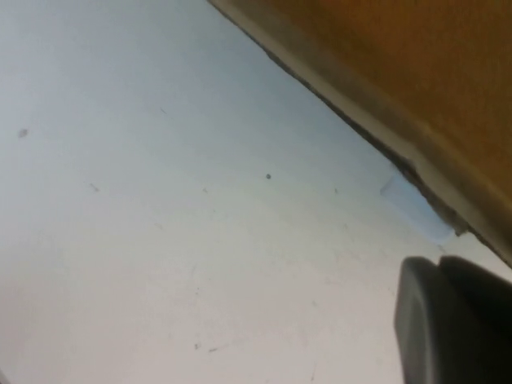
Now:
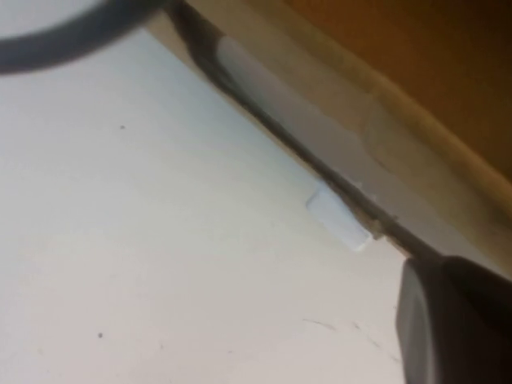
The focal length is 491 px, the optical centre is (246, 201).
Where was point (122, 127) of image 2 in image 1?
out of view
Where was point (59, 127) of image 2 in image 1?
out of view
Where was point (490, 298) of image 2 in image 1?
on the gripper
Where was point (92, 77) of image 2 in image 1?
out of view
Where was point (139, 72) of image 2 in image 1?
out of view
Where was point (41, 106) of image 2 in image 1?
out of view
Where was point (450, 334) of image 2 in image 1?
on the gripper
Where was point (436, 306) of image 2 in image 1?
on the gripper
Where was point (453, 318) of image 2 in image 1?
on the gripper
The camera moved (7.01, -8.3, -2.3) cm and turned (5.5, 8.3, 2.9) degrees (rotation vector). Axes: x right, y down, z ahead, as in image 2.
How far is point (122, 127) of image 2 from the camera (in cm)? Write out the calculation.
Same point in image 1: out of view, so can't triangulate
Depth by eye ~ 41.0 cm
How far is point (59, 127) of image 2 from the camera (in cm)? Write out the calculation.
Same point in image 1: out of view, so can't triangulate
Depth by eye ~ 41.2 cm
